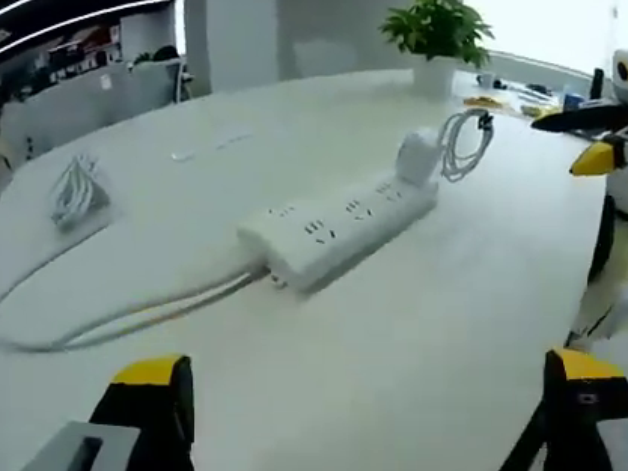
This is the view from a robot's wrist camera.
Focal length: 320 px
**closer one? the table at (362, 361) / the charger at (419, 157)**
table

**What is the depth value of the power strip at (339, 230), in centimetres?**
26.4

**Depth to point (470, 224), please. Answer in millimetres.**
296

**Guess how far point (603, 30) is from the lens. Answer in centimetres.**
114.5

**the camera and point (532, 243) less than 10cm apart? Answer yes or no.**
no

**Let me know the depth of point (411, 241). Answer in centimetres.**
28.0

